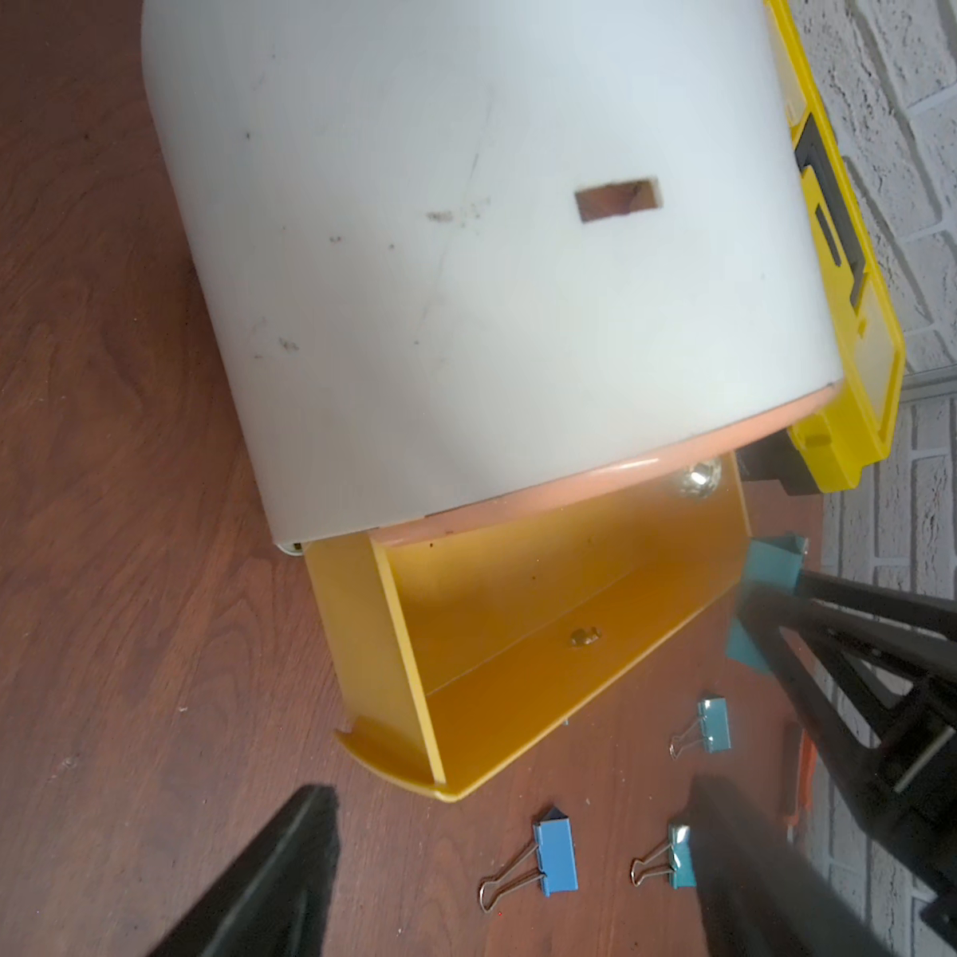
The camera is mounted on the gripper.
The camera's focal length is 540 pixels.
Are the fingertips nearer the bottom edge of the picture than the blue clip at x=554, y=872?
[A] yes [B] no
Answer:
[B] no
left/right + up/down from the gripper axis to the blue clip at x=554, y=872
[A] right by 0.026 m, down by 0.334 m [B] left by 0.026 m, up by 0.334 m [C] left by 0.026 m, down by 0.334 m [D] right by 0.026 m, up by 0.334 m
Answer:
[A] right by 0.026 m, down by 0.334 m
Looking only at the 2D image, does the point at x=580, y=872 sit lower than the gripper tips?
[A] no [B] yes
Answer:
[B] yes
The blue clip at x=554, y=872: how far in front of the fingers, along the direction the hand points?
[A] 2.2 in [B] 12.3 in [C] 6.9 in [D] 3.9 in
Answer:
[C] 6.9 in
